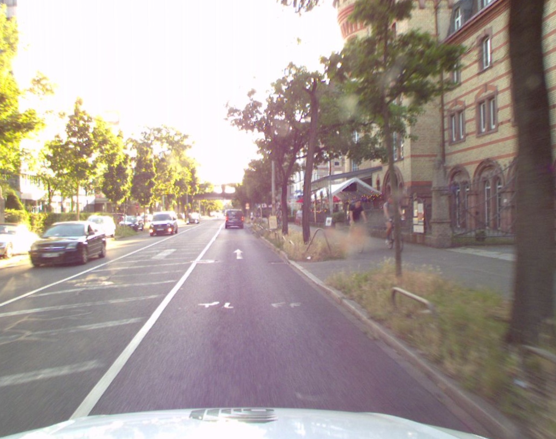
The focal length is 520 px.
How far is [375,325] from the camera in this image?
6.93 m

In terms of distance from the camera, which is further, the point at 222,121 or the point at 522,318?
the point at 222,121

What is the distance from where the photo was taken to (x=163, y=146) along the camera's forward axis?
6898 centimetres

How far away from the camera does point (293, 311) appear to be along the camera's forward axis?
26.9 feet

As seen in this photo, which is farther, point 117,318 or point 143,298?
point 143,298

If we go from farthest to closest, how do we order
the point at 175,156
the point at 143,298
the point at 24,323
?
the point at 175,156
the point at 143,298
the point at 24,323

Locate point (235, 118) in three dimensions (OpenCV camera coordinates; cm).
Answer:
(-259, -565, 2927)

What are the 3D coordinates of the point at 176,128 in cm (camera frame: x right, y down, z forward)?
(-1494, -1281, 7251)

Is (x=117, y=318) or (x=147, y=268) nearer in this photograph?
(x=117, y=318)

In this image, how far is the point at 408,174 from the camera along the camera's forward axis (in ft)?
108

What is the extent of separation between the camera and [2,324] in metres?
6.79

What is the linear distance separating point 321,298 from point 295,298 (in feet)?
1.61

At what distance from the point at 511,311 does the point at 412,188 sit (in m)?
27.6

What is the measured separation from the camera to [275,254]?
784 inches

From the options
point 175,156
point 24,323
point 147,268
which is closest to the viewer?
point 24,323

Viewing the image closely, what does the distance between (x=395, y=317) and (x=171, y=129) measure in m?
68.0

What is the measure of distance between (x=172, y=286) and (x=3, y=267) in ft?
27.8

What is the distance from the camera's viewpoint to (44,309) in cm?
805

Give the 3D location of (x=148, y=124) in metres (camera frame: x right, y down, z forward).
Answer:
(-18.48, -13.16, 70.70)

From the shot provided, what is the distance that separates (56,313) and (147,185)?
47676 millimetres

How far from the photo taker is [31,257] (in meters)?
19.9

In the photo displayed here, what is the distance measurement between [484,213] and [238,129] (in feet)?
45.6

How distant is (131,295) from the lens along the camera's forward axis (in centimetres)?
949
